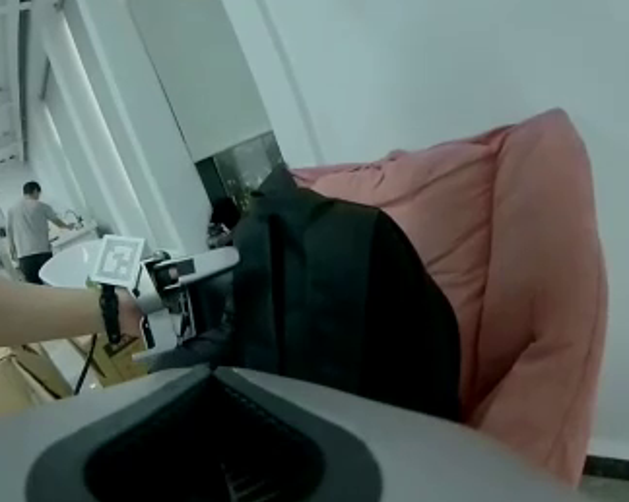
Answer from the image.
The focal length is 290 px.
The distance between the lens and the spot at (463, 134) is 51.2 centimetres.
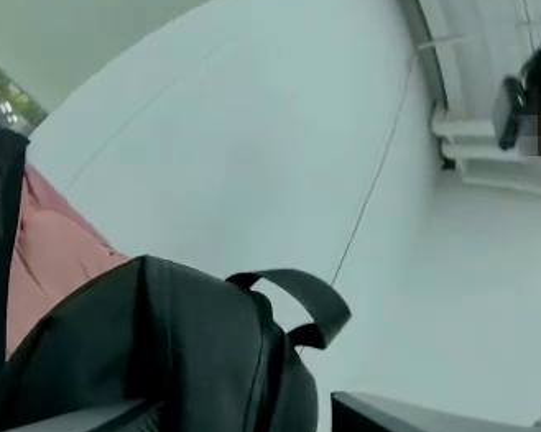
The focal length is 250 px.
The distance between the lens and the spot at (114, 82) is 35.4 centimetres.
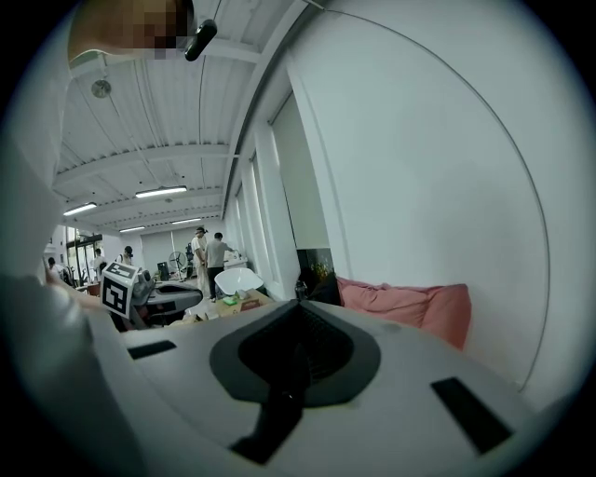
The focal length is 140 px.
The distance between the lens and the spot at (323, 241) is 111.1 centimetres.
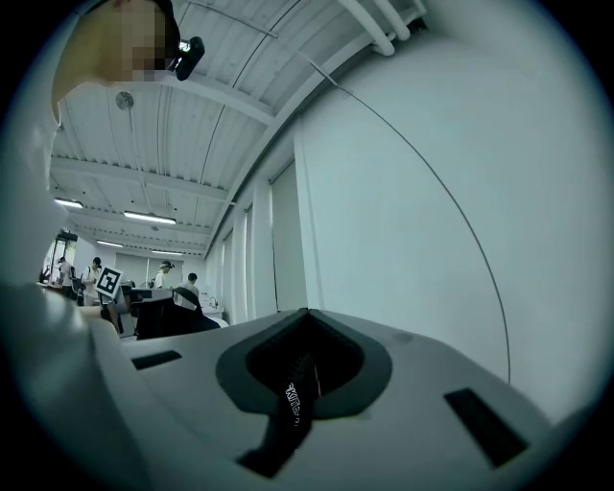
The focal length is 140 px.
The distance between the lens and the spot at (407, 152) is 48.0 centimetres.
